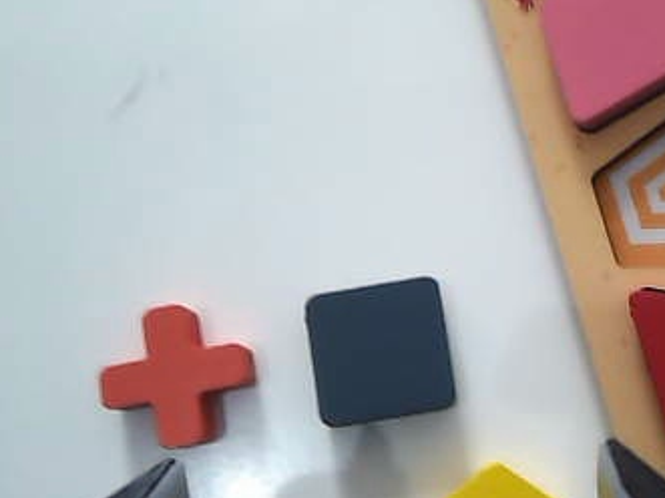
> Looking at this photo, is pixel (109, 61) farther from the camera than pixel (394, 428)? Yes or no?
yes
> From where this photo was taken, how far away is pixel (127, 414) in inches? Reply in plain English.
The camera is 9.1 inches from pixel (127, 414).
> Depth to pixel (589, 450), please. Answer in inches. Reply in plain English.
Its depth is about 8.3 inches.
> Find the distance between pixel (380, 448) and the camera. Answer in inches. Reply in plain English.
About 8.7 inches.
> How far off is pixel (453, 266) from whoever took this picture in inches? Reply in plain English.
Close to 8.9 inches.
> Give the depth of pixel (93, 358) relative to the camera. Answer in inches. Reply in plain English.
It's roughly 9.3 inches from the lens.
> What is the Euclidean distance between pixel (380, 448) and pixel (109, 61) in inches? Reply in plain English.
Best guess: 5.0 inches.
